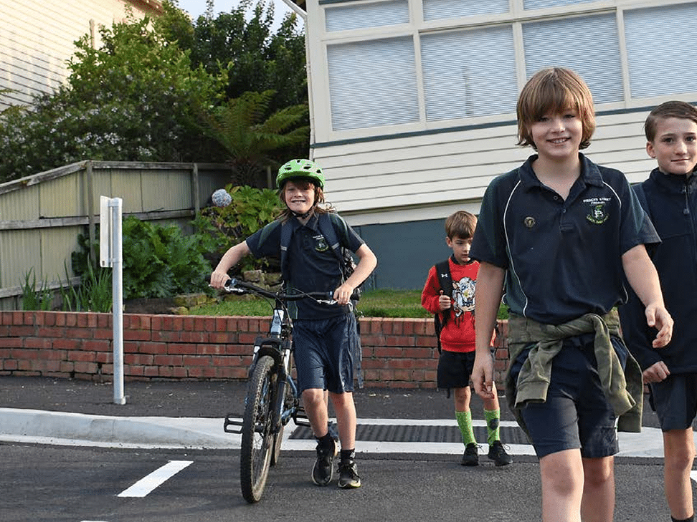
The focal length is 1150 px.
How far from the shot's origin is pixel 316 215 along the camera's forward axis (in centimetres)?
629

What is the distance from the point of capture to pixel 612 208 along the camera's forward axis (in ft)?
12.5

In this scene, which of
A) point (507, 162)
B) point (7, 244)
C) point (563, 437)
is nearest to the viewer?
point (563, 437)

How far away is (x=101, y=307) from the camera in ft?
38.7

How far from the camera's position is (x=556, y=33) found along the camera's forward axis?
14450mm

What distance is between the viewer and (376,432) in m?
8.05

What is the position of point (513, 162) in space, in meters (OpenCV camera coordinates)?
(2.03, -1.22, 14.27)

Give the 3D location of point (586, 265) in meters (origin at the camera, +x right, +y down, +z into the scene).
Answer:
(0.77, 0.01, 3.78)

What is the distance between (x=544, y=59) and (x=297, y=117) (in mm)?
4123

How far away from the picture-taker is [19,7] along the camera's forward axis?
21.3 meters

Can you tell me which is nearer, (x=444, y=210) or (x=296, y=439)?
(x=296, y=439)

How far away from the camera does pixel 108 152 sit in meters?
16.5

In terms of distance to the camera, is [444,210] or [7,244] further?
[444,210]

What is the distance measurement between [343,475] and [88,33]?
63.0 ft

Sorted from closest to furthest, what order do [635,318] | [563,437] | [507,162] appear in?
[563,437] → [635,318] → [507,162]

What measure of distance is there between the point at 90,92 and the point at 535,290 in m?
15.8

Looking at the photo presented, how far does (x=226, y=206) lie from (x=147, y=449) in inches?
301

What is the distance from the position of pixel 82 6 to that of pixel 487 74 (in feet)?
39.5

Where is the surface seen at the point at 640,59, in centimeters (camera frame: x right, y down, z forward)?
(360, -248, 1433)

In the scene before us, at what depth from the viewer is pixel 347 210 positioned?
14477 millimetres

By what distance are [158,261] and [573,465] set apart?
31.9 feet

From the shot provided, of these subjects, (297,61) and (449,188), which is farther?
(297,61)

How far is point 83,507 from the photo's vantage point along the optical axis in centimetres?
576
